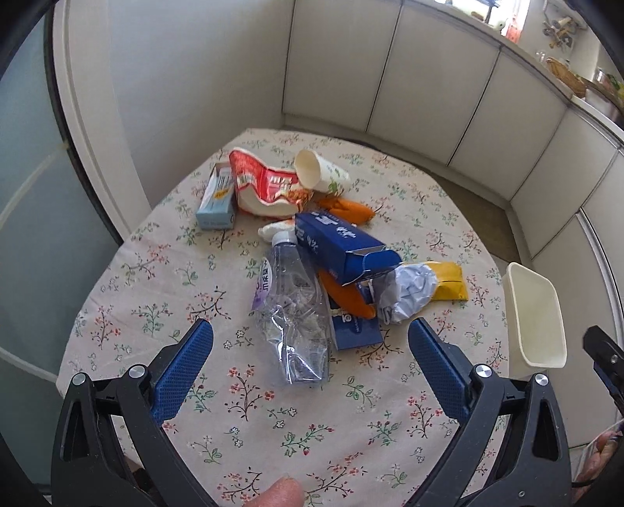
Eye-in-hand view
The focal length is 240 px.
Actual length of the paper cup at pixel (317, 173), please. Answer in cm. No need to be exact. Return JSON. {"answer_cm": 9}
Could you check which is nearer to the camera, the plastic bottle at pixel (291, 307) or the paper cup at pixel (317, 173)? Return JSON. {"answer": "plastic bottle"}
